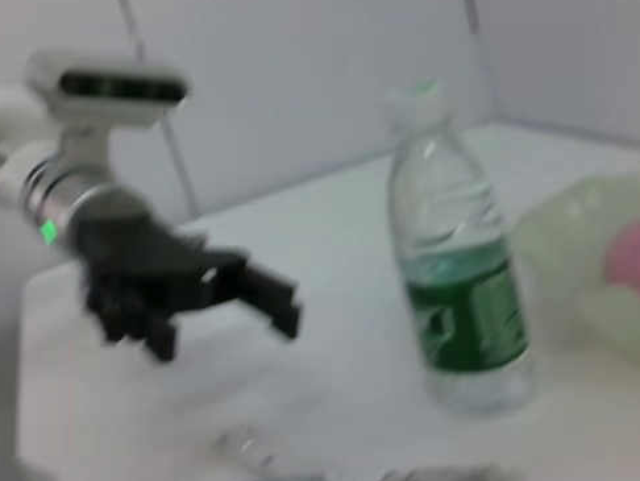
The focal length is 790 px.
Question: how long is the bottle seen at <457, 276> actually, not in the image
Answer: 175 millimetres.

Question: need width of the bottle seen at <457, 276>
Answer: 58 millimetres.

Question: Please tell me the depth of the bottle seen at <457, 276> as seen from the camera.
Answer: 398 millimetres.

